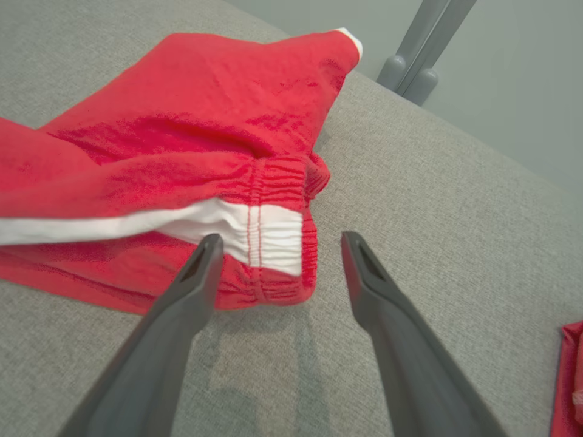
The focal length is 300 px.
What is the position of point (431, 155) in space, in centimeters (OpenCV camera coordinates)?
(11.7, -5.3, 25.8)

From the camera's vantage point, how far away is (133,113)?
149 millimetres

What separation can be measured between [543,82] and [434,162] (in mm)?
389

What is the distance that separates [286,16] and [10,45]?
48.7cm

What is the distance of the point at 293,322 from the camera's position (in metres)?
0.164

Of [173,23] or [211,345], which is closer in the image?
[211,345]

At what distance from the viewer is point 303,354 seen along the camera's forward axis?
0.158 meters

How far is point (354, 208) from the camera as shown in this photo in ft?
0.686

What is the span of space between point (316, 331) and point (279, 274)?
0.065m

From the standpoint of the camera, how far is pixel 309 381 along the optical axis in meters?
0.153

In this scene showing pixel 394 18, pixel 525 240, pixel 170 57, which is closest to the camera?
pixel 170 57

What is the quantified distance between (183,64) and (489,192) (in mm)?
250

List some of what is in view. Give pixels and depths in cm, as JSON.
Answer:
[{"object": "pale wall", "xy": [550, 91], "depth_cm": 47.8}]

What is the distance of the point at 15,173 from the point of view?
134mm

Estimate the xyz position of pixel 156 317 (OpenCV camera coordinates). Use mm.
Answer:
(-33, 24, 70)

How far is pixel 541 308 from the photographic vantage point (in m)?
0.209

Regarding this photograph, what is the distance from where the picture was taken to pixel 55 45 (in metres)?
0.227

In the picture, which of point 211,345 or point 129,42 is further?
point 129,42
